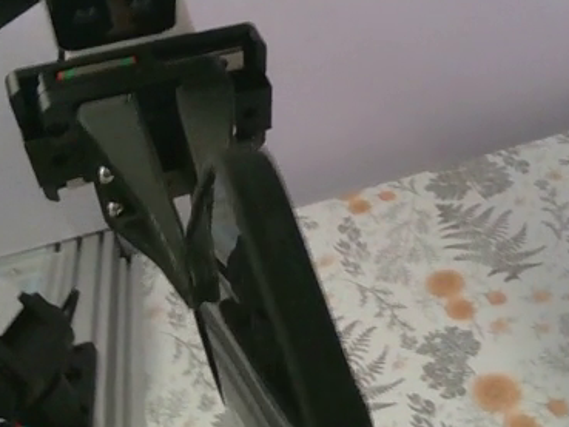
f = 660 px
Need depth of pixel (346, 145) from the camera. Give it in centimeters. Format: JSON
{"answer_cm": 88.2}
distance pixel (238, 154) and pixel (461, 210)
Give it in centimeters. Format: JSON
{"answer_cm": 68.5}
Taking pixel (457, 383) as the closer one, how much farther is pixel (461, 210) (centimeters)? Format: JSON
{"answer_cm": 18.9}
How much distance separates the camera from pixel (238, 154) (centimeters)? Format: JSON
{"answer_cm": 13.9}
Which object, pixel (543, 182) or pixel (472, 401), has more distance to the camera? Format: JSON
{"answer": "pixel (543, 182)"}
